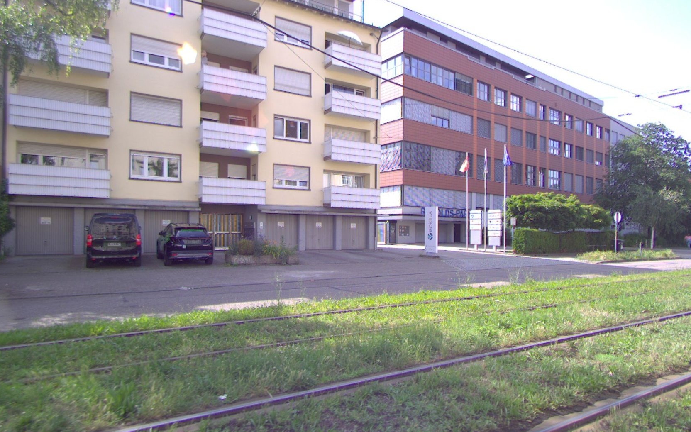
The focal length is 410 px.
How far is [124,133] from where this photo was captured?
1995 cm

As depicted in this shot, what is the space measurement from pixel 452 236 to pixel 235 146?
1251 inches

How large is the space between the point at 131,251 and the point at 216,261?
3204 mm

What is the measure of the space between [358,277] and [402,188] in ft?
92.3

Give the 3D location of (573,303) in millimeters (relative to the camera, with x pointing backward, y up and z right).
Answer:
(-7949, -1604, 4359)

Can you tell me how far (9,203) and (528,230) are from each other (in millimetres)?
28470

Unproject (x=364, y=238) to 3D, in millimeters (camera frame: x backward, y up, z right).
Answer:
(-27884, -1512, 1260)

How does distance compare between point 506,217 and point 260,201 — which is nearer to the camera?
point 260,201

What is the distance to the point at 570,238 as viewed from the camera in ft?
97.8

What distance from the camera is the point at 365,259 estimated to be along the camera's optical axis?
1948cm

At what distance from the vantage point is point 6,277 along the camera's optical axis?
11711mm

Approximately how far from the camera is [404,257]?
2148 centimetres

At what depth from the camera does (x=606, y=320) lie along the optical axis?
6.96 metres

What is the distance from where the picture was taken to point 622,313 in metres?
7.36

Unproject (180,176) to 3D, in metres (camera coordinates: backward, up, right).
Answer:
(-21.35, 2.02, -8.72)

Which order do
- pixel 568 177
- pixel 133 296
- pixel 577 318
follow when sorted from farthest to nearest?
pixel 568 177
pixel 133 296
pixel 577 318

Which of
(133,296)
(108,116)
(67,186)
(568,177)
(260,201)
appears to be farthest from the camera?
(568,177)

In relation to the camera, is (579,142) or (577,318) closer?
(577,318)

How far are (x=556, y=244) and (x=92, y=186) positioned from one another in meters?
28.4

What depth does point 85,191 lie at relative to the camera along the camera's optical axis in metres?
18.1

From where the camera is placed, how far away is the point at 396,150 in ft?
138

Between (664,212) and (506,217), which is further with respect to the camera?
(664,212)

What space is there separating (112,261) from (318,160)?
1346 cm
